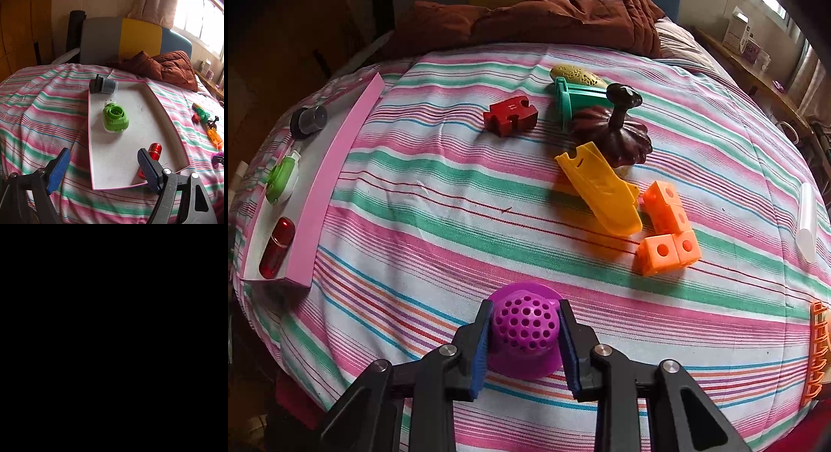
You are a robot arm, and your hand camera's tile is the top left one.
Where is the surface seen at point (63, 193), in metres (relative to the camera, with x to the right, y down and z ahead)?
(-0.077, 0.130, 0.119)

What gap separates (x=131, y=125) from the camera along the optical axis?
0.242 metres

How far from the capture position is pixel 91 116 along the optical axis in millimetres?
248

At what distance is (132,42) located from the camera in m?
0.806

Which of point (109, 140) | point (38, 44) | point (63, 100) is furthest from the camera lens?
point (38, 44)

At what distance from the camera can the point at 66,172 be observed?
145 mm

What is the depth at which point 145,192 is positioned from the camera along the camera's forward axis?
0.462ft

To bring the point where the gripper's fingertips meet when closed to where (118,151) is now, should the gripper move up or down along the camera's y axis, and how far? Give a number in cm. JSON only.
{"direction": "down", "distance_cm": 3.1}

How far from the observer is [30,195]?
3.96 inches

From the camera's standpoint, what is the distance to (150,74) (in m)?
0.435

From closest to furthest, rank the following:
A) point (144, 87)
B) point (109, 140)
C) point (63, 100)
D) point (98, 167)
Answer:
1. point (98, 167)
2. point (109, 140)
3. point (63, 100)
4. point (144, 87)

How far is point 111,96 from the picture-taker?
1.028ft

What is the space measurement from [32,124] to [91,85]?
193 mm

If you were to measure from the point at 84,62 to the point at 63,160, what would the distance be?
105.9 centimetres

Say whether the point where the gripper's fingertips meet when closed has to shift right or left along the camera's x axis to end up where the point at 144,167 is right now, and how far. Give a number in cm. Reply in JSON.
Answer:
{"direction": "right", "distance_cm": 4.3}

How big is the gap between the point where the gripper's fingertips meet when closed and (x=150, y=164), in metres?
0.064

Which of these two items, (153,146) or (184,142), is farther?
(184,142)

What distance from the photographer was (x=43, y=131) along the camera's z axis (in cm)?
20.8

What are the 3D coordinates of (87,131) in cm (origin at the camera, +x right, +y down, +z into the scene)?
(-5.1, 4.0, 21.3)

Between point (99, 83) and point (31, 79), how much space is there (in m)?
0.379

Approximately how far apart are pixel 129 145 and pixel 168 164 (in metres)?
0.097

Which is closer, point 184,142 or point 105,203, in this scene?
point 105,203

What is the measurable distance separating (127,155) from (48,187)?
0.160 m

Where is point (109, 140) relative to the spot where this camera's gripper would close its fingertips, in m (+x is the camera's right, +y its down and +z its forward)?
(0.005, 0.012, 0.082)

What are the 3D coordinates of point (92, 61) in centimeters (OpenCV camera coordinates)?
(-18.4, -50.3, 95.4)

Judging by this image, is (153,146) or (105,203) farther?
(153,146)

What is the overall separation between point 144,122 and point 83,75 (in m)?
0.304
